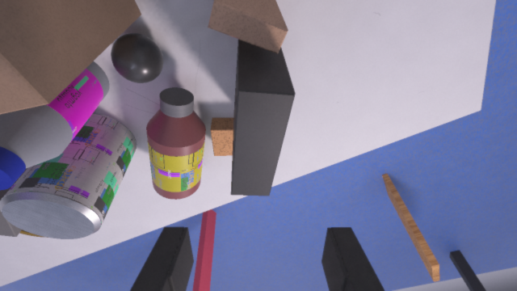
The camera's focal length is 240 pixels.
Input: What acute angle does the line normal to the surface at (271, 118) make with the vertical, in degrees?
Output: ~0°
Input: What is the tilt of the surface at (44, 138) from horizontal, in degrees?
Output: ~62°
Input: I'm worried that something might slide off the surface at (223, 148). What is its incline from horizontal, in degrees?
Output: ~0°
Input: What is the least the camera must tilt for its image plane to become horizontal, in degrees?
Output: ~44°
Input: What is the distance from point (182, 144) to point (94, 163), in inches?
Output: ~3 inches
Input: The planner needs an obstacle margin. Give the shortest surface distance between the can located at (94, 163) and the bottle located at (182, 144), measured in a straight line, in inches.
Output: ~1 inch
